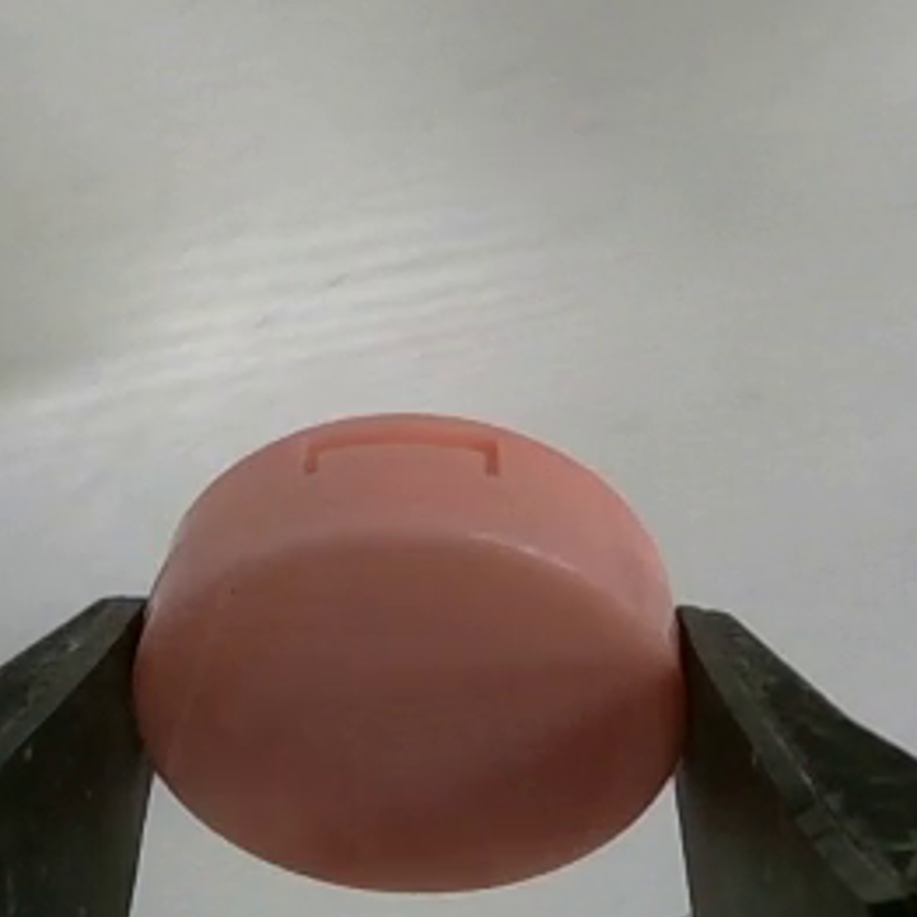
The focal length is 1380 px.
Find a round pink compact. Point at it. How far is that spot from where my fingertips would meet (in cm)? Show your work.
Where the fingertips would meet: at (414, 637), depth ≈ 14.9 cm
Round pink compact: at (407, 680), depth ≈ 12.9 cm
Forward = object depth - fingertip depth = 12.9 - 14.9 = -2.0 cm
Right of the fingertips ≈ 0.0 cm
Down from the fingertips ≈ 0.2 cm
Straight-line distance = √(forward² + right² + down²) = √((-2.0)² + 0.0² + 0.2²) = 2.0 cm
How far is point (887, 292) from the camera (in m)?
0.32
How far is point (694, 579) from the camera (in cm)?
31.7
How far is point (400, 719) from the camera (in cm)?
13.1
